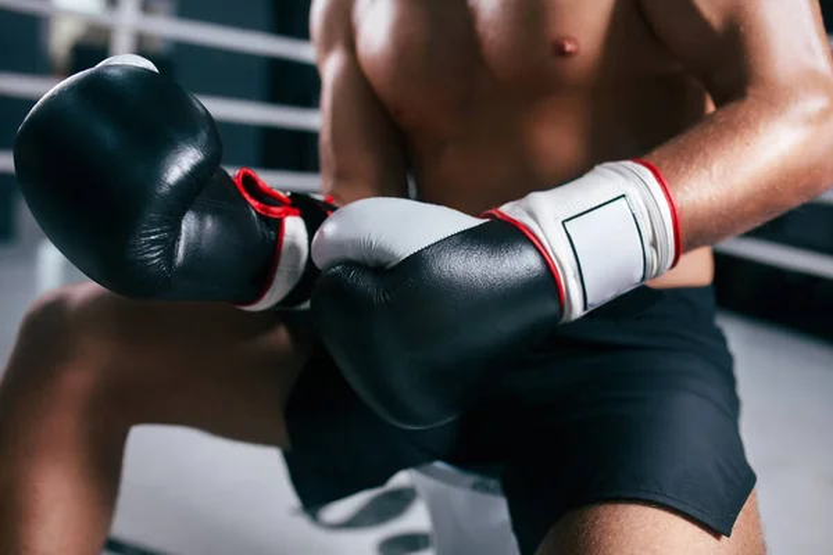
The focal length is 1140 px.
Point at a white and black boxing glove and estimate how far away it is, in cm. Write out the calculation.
Position in the image: (479, 283)
Endpoints: (324, 342), (674, 208)
Apparent size = √((674 - 324)² + (342 - 208)²) = 375 px
Real size ≈ 27.0 cm
Depth = focal length × real size / apparent size = 1140 × 27.0 / 375 = 82.1 cm
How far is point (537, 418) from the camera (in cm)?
95.3
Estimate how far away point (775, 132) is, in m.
0.90
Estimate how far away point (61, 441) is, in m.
0.95
